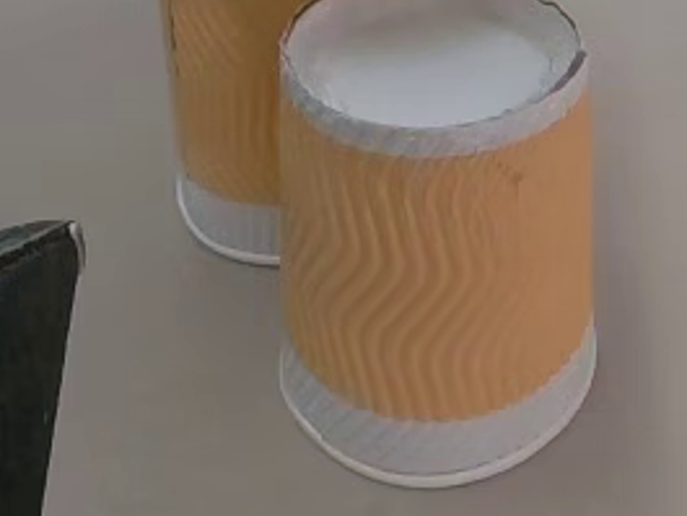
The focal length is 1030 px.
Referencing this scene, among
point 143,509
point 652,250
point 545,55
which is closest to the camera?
point 545,55

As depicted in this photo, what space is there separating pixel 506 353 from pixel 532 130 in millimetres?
46

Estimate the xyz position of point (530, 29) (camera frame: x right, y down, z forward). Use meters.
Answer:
(0.032, -0.040, 0.176)

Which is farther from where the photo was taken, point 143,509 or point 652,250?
point 652,250

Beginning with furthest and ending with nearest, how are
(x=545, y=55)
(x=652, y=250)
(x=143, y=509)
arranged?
(x=652, y=250) → (x=143, y=509) → (x=545, y=55)

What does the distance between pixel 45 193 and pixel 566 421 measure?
15.6 centimetres

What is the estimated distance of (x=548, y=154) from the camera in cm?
16.6

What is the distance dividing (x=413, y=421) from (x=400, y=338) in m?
0.021

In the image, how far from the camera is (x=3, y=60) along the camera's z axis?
0.333 metres

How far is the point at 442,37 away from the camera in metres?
0.176

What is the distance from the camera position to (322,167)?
171mm

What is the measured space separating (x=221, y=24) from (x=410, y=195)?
0.256 ft

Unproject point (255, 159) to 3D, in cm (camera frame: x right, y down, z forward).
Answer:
(-2.1, -2.4, 23.6)

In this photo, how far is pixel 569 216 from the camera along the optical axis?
7.08 inches

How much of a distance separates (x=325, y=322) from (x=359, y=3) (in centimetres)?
6.0

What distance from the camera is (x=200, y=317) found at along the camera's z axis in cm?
25.0

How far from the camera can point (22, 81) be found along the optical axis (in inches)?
12.78

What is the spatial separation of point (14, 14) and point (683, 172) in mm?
232

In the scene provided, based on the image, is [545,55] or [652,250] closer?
[545,55]

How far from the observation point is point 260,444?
22.4 centimetres

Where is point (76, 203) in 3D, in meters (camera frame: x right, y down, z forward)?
(-0.075, -0.016, 0.281)

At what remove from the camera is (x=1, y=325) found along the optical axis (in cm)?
7.8
